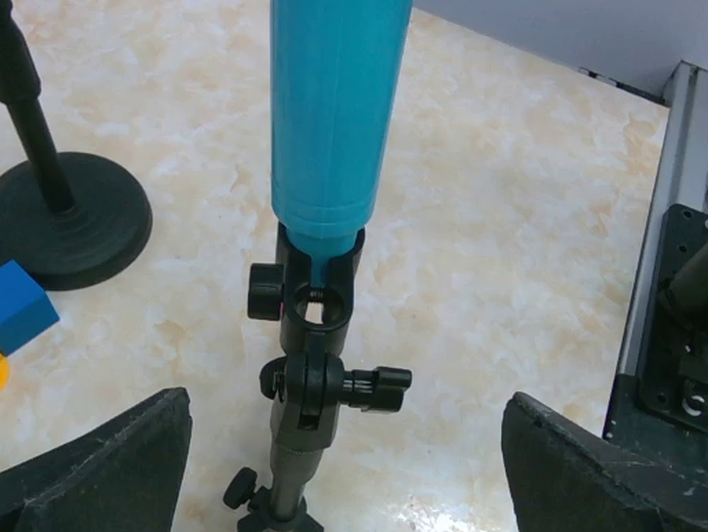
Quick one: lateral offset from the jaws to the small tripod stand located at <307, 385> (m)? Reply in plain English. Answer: It's 0.009m to the left.
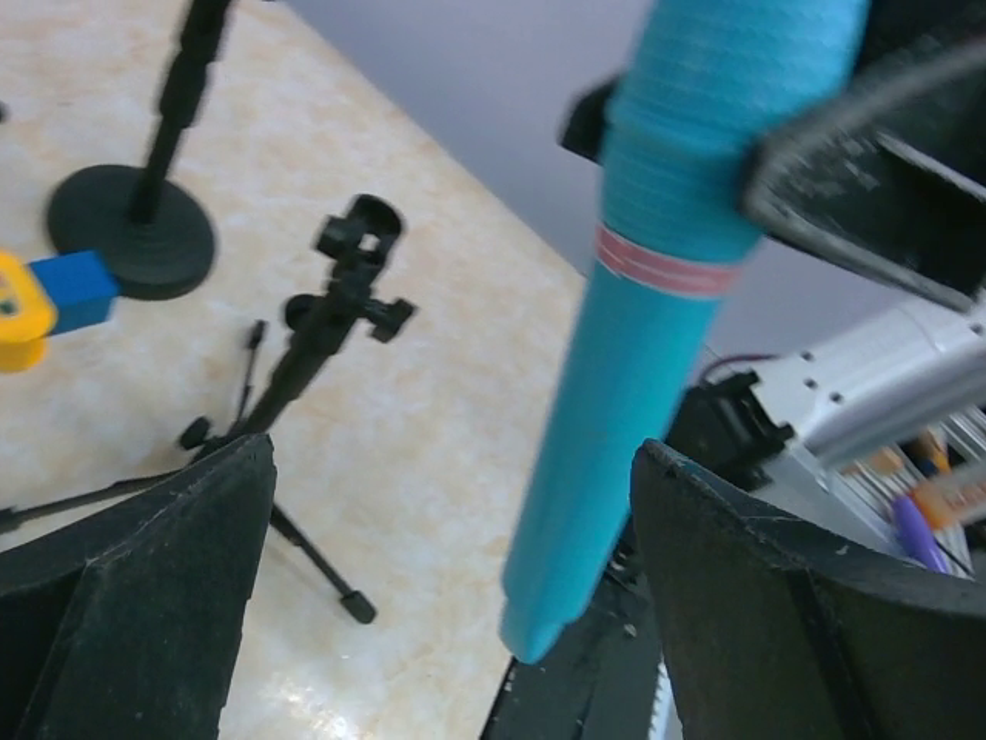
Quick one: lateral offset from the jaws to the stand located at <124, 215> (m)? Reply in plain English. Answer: It's 0.215m to the left.
